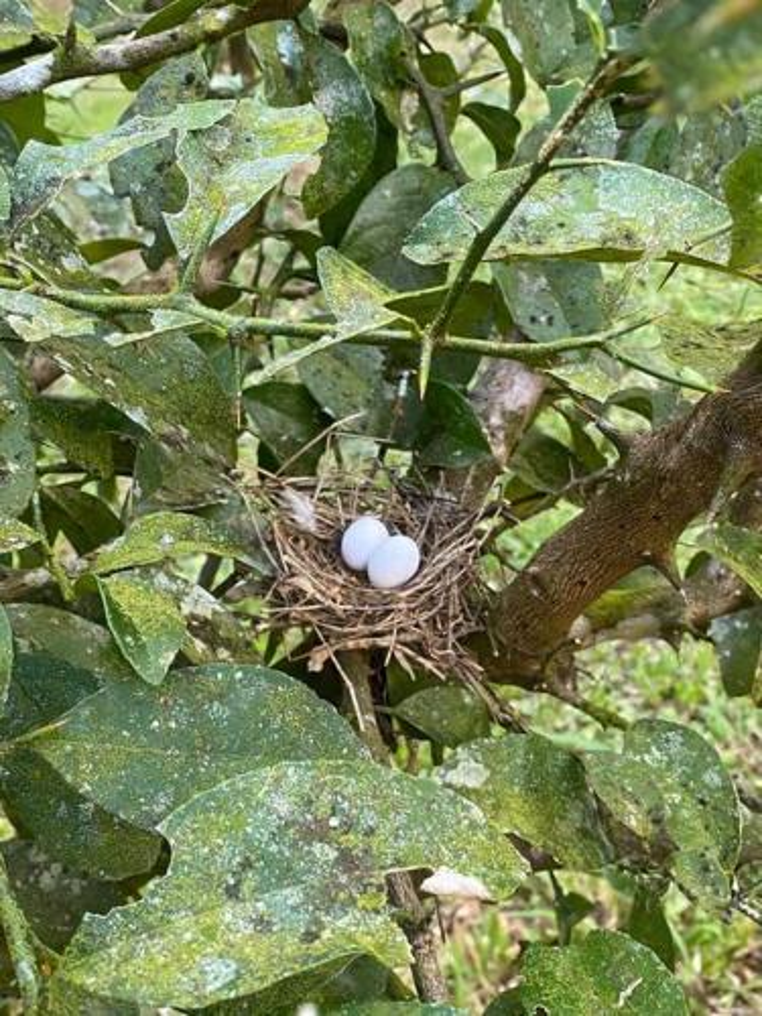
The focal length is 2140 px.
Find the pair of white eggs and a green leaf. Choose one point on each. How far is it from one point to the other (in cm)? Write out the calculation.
Pair of white eggs: at (378, 553), depth ≈ 85.2 cm
Green leaf: at (281, 886), depth ≈ 47.9 cm
Offset in the image plane ≈ 7.0 cm
Depth offset = 85.2 - 47.9 = 37.3 cm
Straight-line distance = sqrt(offset in the image plane^2 + depth offset^2) = sqrt(7.0^2 + 37.3^2) = 38.0 cm
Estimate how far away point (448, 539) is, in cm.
83.3
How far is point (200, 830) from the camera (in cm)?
48.3
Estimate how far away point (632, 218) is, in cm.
54.9
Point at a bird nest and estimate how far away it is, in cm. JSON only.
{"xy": [352, 596], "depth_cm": 82.3}
